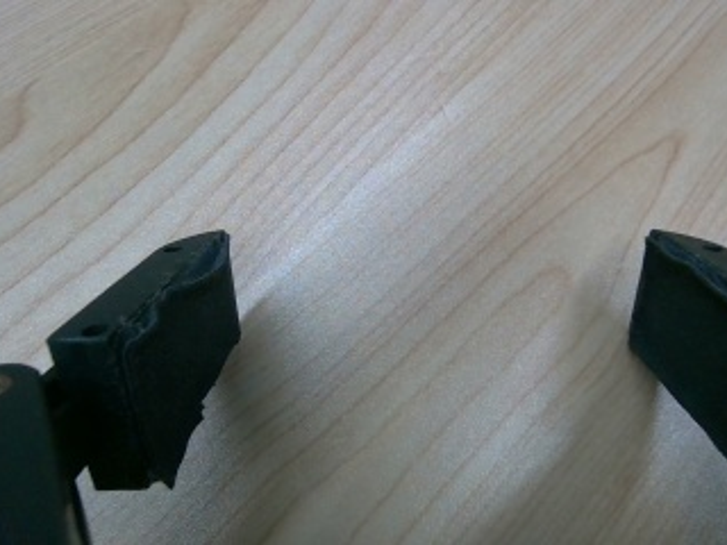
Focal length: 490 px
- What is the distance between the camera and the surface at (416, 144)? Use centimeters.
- 12.0 centimeters.
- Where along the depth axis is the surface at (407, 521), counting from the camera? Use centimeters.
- 8.8 centimeters.
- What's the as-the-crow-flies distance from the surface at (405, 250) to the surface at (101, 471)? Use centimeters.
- 6.8 centimeters.
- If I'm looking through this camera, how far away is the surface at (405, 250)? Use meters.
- 0.109 meters.
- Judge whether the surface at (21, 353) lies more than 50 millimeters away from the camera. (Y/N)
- Y.
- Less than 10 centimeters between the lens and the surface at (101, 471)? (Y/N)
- Y.
